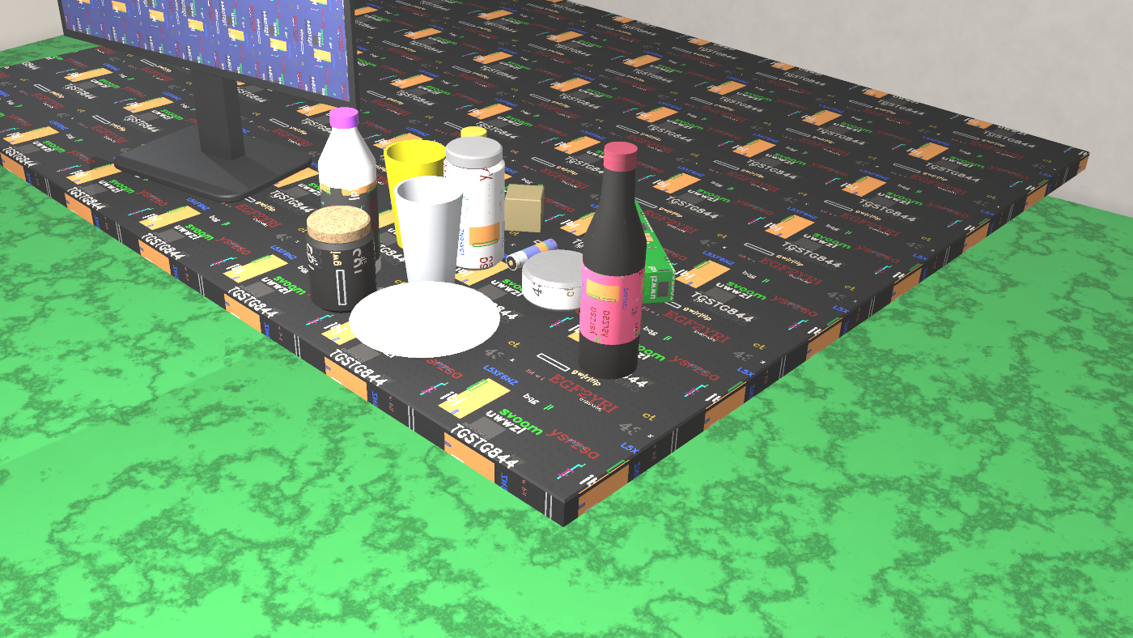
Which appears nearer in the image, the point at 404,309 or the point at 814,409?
the point at 404,309

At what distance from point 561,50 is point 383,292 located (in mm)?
924

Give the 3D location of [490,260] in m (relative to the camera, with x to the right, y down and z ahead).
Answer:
(-0.087, -0.066, 1.327)

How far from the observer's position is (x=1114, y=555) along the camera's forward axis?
2.00m

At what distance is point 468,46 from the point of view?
2036 mm

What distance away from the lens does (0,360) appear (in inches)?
94.36

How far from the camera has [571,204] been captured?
1495mm

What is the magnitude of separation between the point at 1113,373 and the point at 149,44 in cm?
202.6

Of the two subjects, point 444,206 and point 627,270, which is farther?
point 444,206

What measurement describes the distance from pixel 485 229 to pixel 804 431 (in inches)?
45.89

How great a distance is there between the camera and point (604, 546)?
6.482 feet

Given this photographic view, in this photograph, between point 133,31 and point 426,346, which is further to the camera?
point 133,31

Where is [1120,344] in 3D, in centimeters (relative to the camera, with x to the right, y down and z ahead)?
(123.2, 5.7, 260.4)

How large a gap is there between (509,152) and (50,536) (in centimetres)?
102.9

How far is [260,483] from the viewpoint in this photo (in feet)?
6.84

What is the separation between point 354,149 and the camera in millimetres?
1242

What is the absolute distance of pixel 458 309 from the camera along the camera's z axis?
1240 mm

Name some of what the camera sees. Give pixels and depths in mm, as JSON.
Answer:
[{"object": "battery", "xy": [529, 252], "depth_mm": 1341}, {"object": "monitor", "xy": [220, 58], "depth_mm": 1466}]
